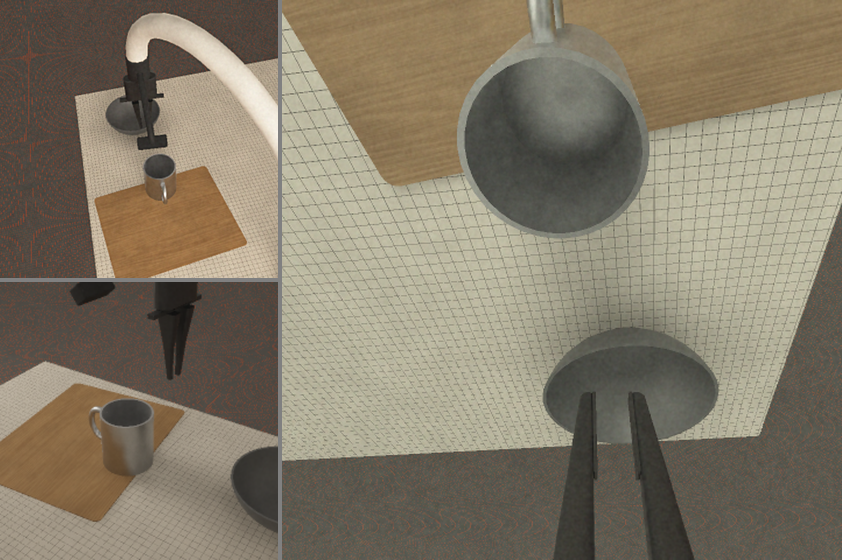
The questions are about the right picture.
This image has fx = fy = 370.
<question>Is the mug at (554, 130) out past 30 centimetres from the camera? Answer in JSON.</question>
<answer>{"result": false}</answer>
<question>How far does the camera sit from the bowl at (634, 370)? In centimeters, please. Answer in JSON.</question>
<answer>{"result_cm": 38}</answer>
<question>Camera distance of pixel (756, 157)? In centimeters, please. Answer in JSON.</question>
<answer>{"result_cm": 24}</answer>
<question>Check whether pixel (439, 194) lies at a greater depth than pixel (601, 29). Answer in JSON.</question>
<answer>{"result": true}</answer>
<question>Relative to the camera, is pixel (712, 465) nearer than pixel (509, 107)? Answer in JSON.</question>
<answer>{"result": false}</answer>
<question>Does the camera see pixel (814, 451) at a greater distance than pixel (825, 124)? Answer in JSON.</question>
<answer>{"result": true}</answer>
